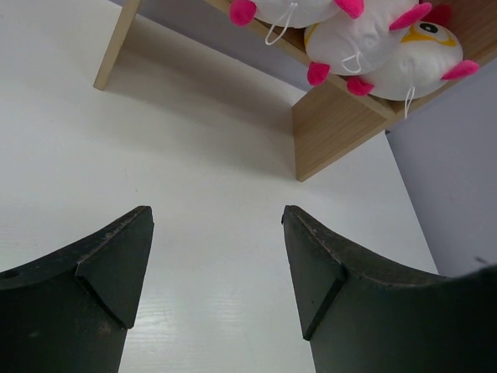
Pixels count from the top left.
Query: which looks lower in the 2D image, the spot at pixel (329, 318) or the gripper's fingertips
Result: the spot at pixel (329, 318)
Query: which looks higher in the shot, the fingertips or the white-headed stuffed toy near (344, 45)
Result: the white-headed stuffed toy near (344, 45)
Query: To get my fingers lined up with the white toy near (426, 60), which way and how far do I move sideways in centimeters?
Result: right by 23.4 cm
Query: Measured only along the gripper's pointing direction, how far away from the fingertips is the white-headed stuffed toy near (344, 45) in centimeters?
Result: 24.1 cm
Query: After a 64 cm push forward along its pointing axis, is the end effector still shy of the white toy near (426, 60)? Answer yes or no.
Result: no
